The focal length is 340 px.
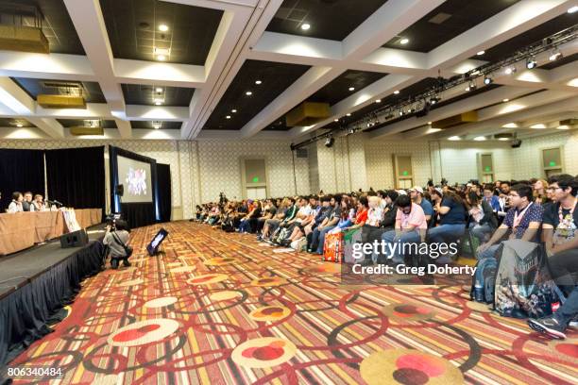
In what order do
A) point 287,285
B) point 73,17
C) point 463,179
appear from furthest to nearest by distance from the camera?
point 463,179
point 73,17
point 287,285

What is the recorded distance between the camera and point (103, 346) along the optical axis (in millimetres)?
2564

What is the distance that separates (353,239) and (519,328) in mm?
2598

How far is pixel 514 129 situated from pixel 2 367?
74.0 ft

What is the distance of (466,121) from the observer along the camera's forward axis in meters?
14.3

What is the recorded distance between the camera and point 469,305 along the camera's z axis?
2.91 meters

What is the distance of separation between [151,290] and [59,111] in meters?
9.44

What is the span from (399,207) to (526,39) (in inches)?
256

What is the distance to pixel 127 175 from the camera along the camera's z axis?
1240 centimetres

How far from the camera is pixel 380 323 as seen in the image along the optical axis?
2674 mm

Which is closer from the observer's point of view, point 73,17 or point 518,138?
point 73,17

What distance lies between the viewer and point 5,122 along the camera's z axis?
40.5 feet

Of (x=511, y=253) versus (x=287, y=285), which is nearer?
(x=511, y=253)

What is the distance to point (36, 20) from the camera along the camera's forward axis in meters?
5.87

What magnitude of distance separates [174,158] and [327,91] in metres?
8.66

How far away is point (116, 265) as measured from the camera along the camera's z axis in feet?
18.7

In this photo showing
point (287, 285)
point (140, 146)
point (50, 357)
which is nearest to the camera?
point (50, 357)

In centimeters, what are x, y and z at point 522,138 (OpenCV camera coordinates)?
(1499, -348, 2158)

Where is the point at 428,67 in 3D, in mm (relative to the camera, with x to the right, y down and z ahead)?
(3389, -3045, 8188)

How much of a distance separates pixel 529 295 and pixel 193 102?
10.7 m

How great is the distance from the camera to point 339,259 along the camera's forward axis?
4.98 m

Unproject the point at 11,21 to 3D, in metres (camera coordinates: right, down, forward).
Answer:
(-4.87, -3.01, 5.91)

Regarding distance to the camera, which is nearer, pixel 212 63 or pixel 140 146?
pixel 212 63
